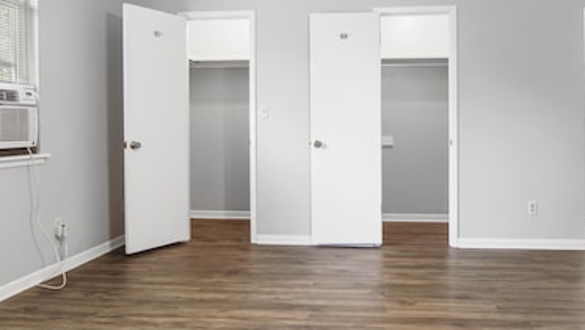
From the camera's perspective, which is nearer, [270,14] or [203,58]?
[270,14]

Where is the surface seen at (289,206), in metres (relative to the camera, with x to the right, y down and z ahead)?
(-0.01, 0.37, 4.28)

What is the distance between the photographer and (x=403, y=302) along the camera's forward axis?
2779 millimetres

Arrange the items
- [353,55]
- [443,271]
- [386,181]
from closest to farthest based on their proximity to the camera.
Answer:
[443,271] → [353,55] → [386,181]

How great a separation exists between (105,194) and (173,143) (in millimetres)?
689

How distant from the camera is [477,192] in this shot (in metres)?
3.93

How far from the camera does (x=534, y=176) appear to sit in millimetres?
3825

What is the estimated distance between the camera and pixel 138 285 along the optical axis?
332cm

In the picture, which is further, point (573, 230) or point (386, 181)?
point (386, 181)

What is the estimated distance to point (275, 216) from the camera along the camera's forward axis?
4.31m

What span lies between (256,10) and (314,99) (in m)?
0.99

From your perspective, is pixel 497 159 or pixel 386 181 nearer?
pixel 497 159

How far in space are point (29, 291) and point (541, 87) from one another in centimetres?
418

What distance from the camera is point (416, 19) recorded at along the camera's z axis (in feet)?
15.5

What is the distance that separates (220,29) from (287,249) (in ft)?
8.69

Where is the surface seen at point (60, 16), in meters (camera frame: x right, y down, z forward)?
(-1.70, -1.11, 3.52)

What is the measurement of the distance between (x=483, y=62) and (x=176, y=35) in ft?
9.05

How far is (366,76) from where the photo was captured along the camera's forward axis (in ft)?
13.2

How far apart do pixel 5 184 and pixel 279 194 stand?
2.06 metres

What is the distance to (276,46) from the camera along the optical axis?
4.17 metres

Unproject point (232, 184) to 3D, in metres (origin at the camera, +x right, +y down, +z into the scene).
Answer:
(-0.67, 0.21, 5.53)

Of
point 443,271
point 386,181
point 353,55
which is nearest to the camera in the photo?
point 443,271

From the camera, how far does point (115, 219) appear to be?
4.31 meters
